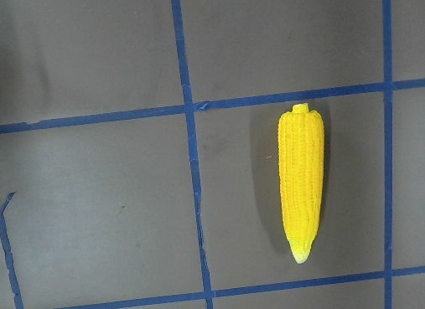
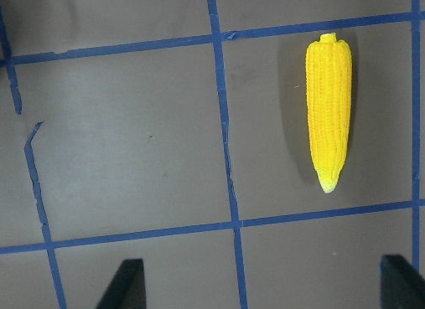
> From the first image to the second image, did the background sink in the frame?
No
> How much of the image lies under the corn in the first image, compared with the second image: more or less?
Less
